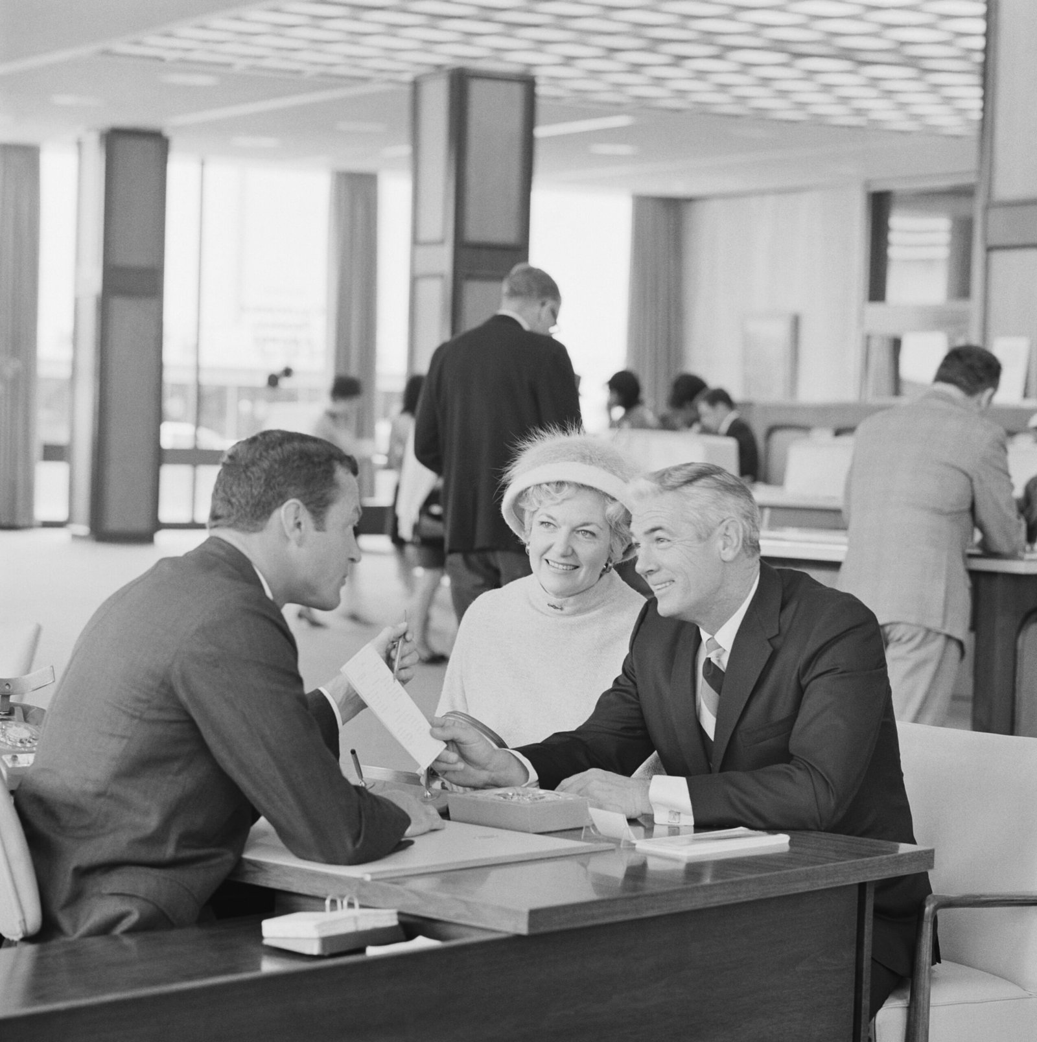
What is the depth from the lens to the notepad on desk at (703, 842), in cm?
254.5
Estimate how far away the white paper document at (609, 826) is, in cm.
269.3
